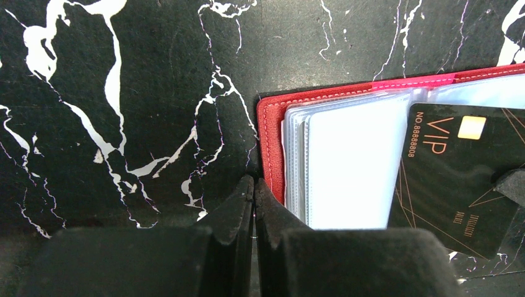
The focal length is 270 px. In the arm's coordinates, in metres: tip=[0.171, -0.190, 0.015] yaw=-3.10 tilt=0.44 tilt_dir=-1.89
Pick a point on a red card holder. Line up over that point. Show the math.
Red card holder: pixel (272, 106)
Spot straight below the gripper: (253, 181)
Error right in the picture ≈ 0.009 m
Error up in the picture ≈ 0.044 m
Picture right, in the arm's axes = (cos(yaw), sin(yaw)) = (cos(-3.10), sin(-3.10)) = (-0.999, -0.042)
Picture up, in the arm's axes = (-sin(yaw), cos(yaw)) = (0.042, -0.999)
Move = error right · picture right + error up · picture up = 0.009 · (-0.999, -0.042) + 0.044 · (0.042, -0.999) = (-0.007, -0.044) m
New position = tip + move = (0.171, -0.190) + (-0.007, -0.044) = (0.164, -0.234) m
Length of the move = √((-0.007)² + (-0.044)²) = 0.045 m
Lined up to begin with (within 0.02 m)? 0.045 ≥ 0.02, so no
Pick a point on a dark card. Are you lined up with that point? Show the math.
Dark card: pixel (464, 148)
Spot straight below the gripper: (253, 181)
Error right in the picture ≈ 0.097 m
Error up in the picture ≈ 0.028 m
Picture right, in the arm's axes = (cos(yaw), sin(yaw)) = (cos(-3.10), sin(-3.10)) = (-0.999, -0.042)
Picture up, in the arm's axes = (-sin(yaw), cos(yaw)) = (0.042, -0.999)
Move = error right · picture right + error up · picture up = 0.097 · (-0.999, -0.042) + 0.028 · (0.042, -0.999) = (-0.096, -0.032) m
New position = tip + move = (0.171, -0.190) + (-0.096, -0.032) = (0.075, -0.222) m
Length of the move = √((-0.096)² + (-0.032)²) = 0.101 m
Lined up (within 0.02 m)? 0.101 ≥ 0.02, so no
